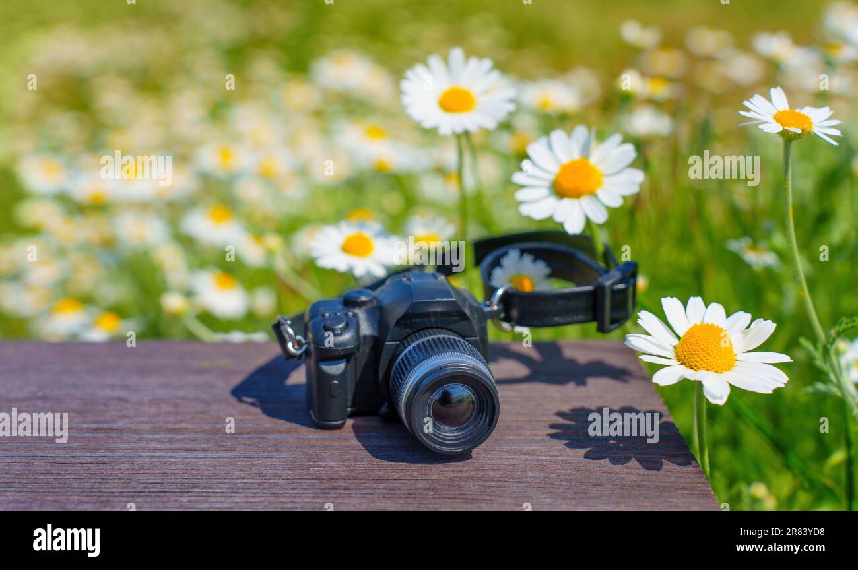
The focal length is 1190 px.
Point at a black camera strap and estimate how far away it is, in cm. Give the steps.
Pixel: (536, 305)
Opposite edges: (271, 326), (637, 274)
Apparent span = √((637 − 271)² + (326 − 274)²) = 370 px
Physical span ≈ 9.4 cm
Distance = focal length × physical span ÷ apparent span = 1190 × 9.4 ÷ 370 = 30.2 cm
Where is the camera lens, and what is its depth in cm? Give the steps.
Pixel: (443, 391)
Opposite edges: (416, 332), (472, 448)
Apparent span = √((472 − 416)² + (448 − 332)²) = 129 px
Physical span ≈ 2.9 cm
Distance = focal length × physical span ÷ apparent span = 1190 × 2.9 ÷ 129 = 26.8 cm
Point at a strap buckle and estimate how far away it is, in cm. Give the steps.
Pixel: (609, 291)
Opposite edges: (600, 332), (628, 261)
Apparent span = √((628 − 600)² + (332 − 261)²) = 76 px
Physical span ≈ 1.9 cm
Distance = focal length × physical span ÷ apparent span = 1190 × 1.9 ÷ 76 = 29.8 cm
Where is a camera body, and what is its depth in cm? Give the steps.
Pixel: (404, 359)
Opposite edges: (306, 328), (495, 390)
Apparent span = √((495 − 306)² + (390 − 328)²) = 199 px
Physical span ≈ 4.7 cm
Distance = focal length × physical span ÷ apparent span = 1190 × 4.7 ÷ 199 = 28.1 cm
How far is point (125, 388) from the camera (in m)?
0.322
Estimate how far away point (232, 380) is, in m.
0.328
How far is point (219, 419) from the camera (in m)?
0.304
